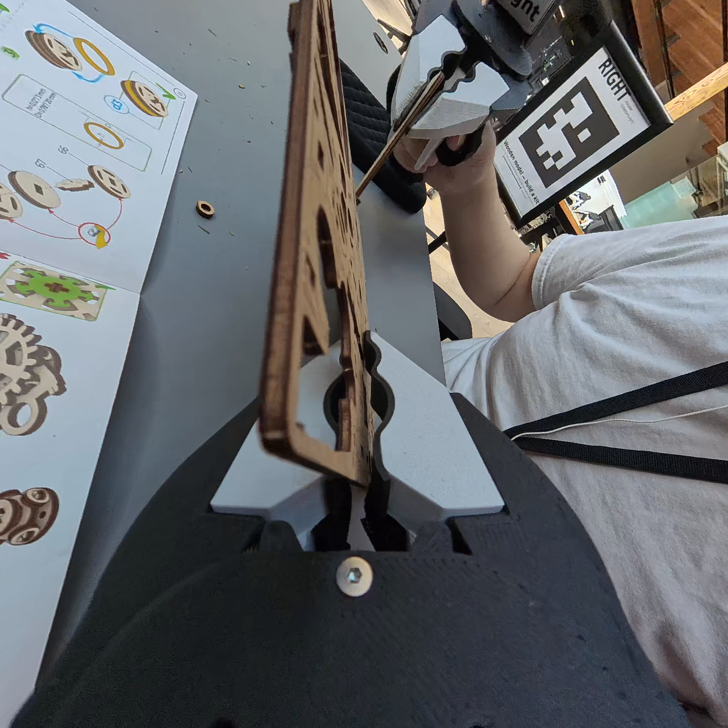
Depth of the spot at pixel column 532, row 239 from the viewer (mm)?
2281
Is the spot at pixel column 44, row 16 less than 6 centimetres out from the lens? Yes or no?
No
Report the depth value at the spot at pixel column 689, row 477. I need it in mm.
205
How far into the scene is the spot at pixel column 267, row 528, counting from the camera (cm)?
6.0
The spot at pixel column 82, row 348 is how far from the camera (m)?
0.102
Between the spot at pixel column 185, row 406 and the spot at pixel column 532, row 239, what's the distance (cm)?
270.1
